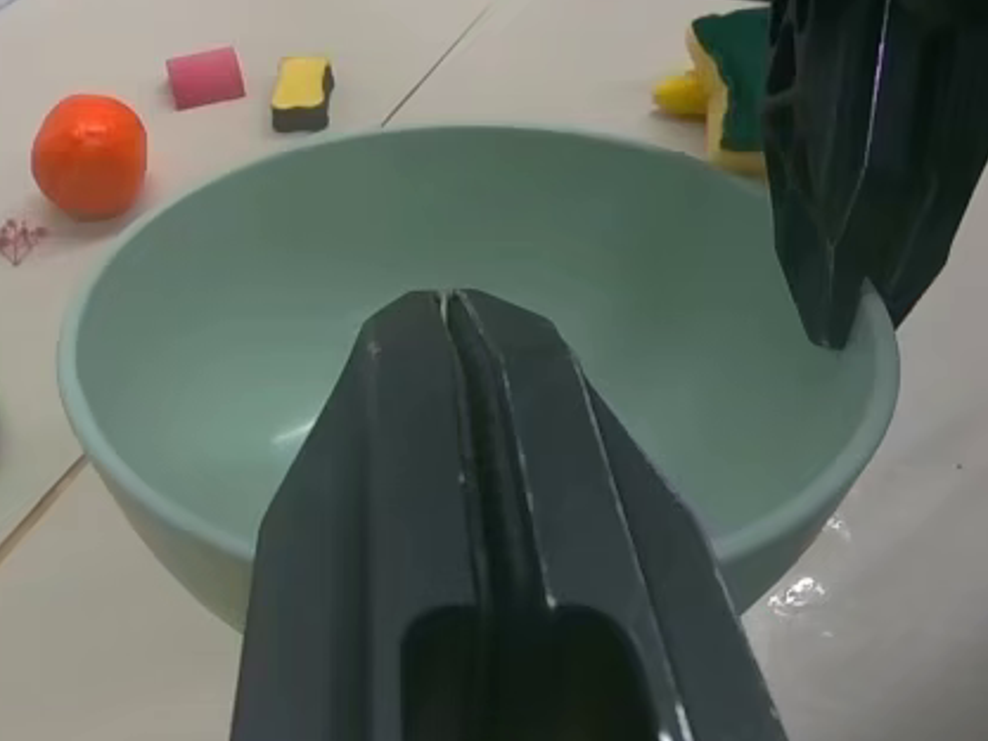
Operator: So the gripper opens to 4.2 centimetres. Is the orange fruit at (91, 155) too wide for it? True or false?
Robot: True.
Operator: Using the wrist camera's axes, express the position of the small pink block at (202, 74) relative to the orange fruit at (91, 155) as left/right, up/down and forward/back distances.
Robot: 3.2 centimetres to the right, 7.2 centimetres up and 14.3 centimetres forward.
